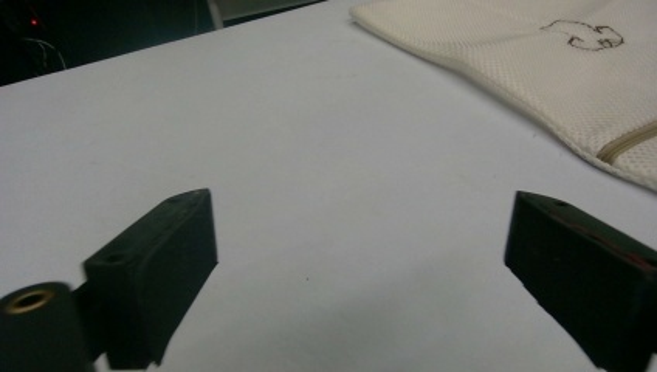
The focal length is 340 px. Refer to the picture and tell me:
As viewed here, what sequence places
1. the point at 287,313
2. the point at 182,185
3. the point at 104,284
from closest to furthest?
the point at 104,284 → the point at 287,313 → the point at 182,185

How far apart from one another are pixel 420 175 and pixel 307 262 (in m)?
0.095

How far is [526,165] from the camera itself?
22.3 centimetres

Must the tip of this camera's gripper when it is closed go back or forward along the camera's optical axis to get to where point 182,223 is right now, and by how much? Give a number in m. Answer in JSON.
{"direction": "back", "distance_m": 0.038}

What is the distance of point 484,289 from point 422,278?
30 mm

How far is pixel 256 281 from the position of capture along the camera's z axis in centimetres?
17.7

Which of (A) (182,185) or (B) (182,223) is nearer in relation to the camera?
(B) (182,223)

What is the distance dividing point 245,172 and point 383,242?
0.106 meters

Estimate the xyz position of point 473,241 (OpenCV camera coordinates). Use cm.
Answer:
(8.0, 3.0, 18.6)

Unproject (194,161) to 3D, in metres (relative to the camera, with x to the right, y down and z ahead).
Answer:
(-0.097, -0.018, 0.242)

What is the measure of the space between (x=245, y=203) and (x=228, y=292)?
60mm

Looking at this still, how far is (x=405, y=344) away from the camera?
0.151m

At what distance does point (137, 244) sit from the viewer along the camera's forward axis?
6.6cm

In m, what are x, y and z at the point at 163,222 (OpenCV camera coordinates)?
(-0.037, 0.008, 0.076)

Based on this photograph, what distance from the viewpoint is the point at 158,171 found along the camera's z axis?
0.780ft

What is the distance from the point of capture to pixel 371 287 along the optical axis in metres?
0.171

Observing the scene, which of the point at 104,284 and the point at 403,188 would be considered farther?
the point at 403,188

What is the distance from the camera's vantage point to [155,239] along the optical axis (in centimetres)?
6.8

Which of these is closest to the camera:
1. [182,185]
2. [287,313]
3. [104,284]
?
[104,284]

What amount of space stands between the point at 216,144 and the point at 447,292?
0.617 feet

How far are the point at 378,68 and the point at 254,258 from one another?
217 mm

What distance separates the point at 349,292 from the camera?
17.0cm

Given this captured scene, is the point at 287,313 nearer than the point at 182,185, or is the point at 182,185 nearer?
the point at 287,313

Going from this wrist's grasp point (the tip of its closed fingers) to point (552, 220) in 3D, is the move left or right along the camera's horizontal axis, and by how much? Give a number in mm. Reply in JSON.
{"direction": "right", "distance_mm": 43}

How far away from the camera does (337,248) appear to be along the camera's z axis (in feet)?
0.619

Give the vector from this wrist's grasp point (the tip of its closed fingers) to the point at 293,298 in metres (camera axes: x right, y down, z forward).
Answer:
(-0.027, 0.049, 0.056)

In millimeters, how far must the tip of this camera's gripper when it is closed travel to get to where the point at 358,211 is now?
92
